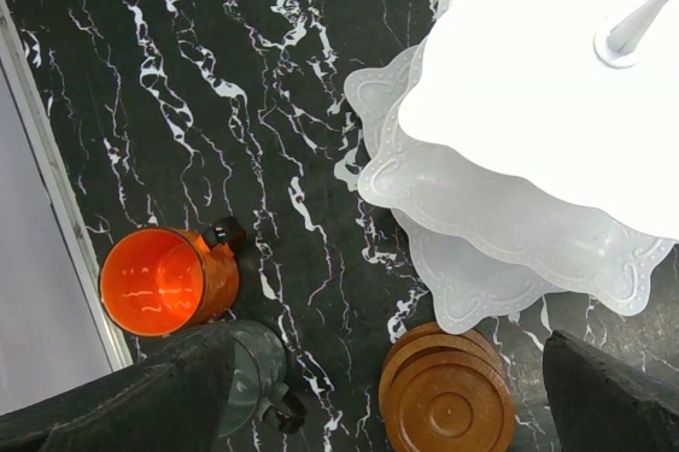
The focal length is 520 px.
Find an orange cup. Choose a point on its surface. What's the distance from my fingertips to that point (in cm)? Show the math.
Where the fingertips would meet: pixel (386, 333), depth: about 14.9 cm
Orange cup: pixel (168, 281), depth: about 48.1 cm
Forward = object depth - fingertip depth = 48.1 - 14.9 = 33.2 cm
Right of the fingertips: about -20.7 cm
Down from the fingertips: about -0.8 cm
Total distance = sqrt(forward^2 + right^2 + down^2) = sqrt(33.2^2 + (-20.7)^2 + (-0.8)^2) = 39.1 cm
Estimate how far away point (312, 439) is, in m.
0.483
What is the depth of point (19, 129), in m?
0.537
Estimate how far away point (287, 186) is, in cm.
48.2
